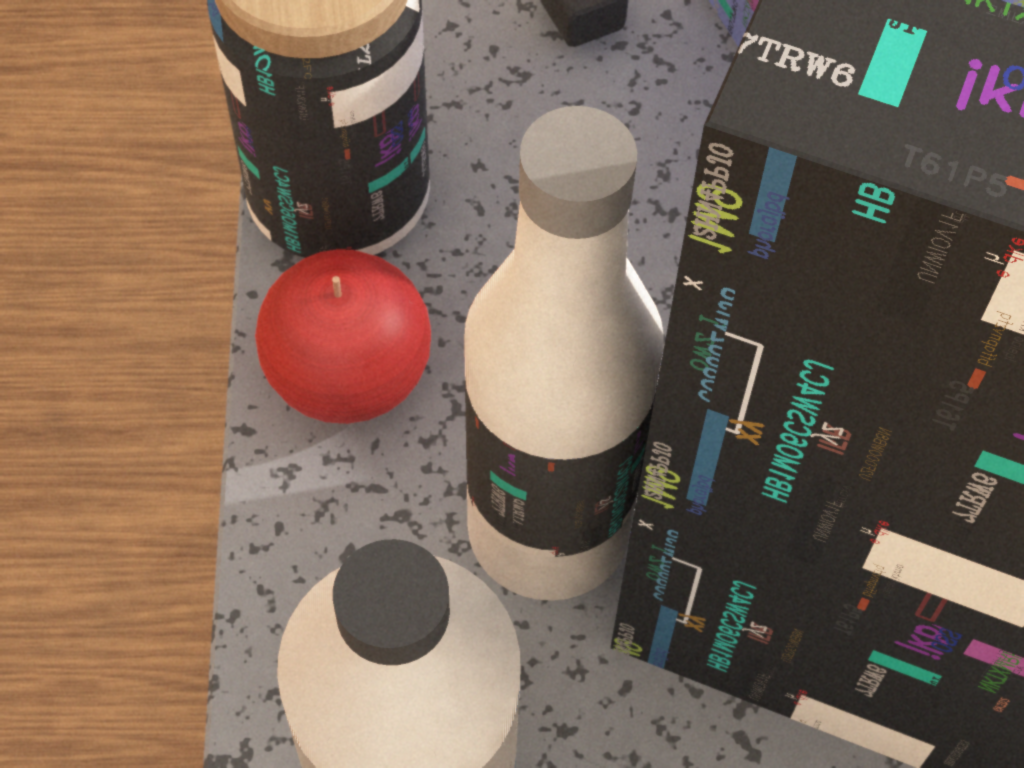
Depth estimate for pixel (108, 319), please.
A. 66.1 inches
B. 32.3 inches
A. 66.1 inches
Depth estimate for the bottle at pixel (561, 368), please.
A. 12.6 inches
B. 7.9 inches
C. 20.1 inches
C. 20.1 inches
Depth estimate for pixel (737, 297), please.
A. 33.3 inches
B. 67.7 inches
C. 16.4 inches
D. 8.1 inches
C. 16.4 inches
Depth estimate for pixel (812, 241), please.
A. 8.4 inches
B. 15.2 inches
B. 15.2 inches
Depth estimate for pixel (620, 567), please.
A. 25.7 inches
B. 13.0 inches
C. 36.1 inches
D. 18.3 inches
A. 25.7 inches
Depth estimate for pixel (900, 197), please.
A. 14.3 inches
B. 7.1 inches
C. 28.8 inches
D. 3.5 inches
A. 14.3 inches
